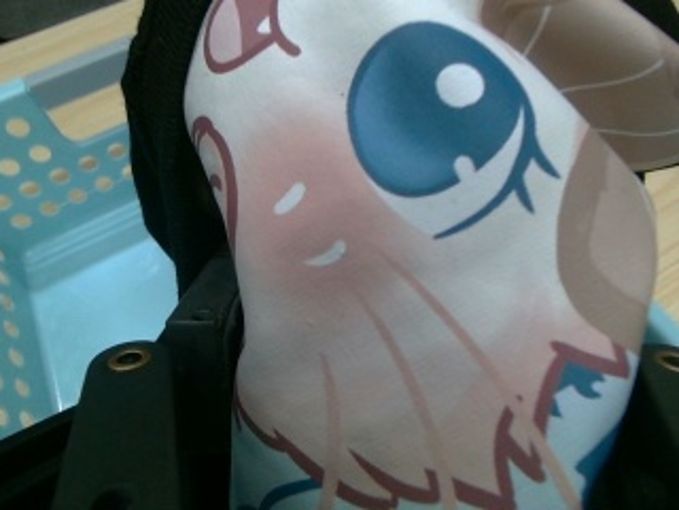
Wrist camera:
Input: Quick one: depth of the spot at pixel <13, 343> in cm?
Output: 20.4 cm
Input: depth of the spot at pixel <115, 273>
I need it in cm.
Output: 24.2 cm
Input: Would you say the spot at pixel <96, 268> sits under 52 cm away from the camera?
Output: yes
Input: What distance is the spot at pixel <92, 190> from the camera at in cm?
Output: 24.4 cm
